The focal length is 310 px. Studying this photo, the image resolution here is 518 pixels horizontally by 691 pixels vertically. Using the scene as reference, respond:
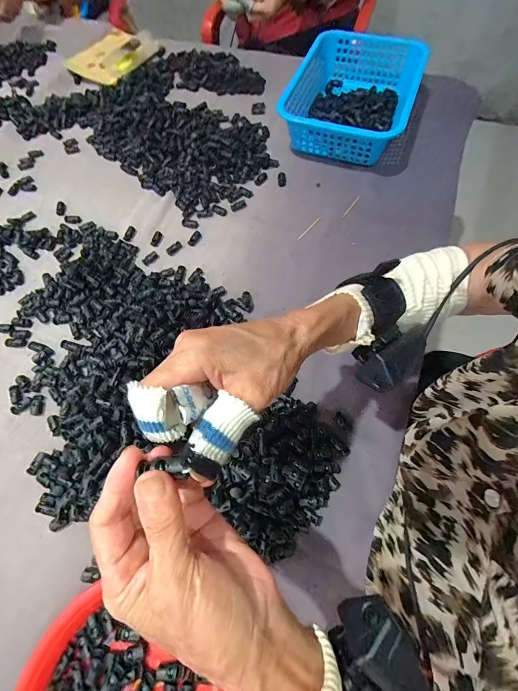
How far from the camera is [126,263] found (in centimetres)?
51.2

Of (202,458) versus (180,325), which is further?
(180,325)

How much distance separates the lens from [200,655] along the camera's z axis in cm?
14.5

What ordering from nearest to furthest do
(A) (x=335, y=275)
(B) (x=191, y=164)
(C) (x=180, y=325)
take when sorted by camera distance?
1. (C) (x=180, y=325)
2. (A) (x=335, y=275)
3. (B) (x=191, y=164)

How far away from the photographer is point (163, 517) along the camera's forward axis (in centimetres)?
15.5

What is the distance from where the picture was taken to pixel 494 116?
57.23 inches

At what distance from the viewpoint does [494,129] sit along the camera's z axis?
1.496 meters

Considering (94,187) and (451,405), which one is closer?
(451,405)

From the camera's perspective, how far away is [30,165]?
0.642 meters

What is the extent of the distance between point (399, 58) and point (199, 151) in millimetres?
451

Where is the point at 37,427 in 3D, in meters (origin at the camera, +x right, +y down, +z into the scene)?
(-0.295, 0.110, 0.419)

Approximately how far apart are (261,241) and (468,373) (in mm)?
360

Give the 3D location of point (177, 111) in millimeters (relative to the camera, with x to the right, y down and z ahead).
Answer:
(-164, -473, 635)

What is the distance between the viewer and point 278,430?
15.15 inches

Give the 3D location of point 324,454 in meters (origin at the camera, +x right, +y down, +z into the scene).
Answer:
(0.079, 0.131, 0.377)

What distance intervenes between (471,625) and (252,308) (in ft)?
1.314

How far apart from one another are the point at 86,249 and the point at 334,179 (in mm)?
465

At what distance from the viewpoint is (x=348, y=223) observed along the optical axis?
545 millimetres

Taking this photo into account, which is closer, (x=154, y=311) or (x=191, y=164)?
(x=154, y=311)

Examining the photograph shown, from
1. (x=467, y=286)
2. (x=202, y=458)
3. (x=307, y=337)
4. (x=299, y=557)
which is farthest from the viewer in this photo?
(x=299, y=557)

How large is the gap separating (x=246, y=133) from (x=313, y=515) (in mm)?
674

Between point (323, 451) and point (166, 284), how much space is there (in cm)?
33.5

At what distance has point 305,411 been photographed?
1.340ft
